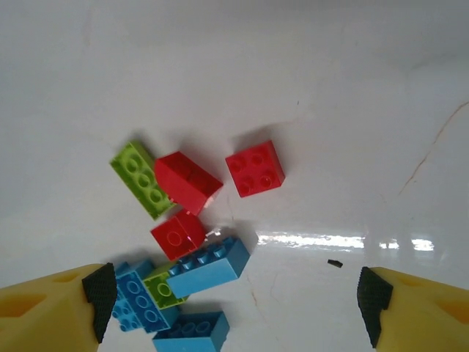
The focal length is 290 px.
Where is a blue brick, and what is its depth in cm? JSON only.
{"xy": [217, 264], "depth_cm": 21.5}
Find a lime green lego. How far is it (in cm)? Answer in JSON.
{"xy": [133, 164], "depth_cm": 24.4}
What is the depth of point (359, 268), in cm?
21.3
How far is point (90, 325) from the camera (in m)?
0.080
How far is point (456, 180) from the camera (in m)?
0.178
